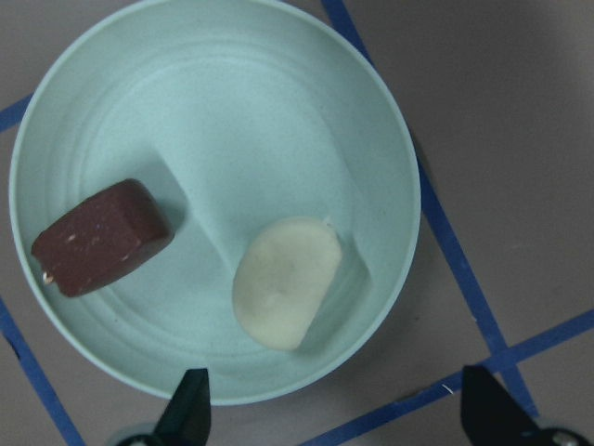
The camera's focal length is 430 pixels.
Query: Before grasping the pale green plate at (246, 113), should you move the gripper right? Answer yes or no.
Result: no
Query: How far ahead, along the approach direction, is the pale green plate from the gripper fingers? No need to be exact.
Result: approx. 6cm
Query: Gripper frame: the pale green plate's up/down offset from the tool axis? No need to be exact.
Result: up 11cm
